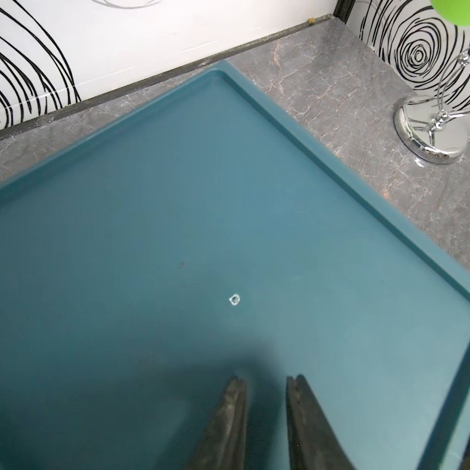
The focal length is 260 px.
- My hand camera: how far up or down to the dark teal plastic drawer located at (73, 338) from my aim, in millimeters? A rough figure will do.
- Up: 12 mm.
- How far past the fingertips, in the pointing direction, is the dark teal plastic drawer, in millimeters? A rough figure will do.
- ~10 mm.
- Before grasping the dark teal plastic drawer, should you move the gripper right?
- No.
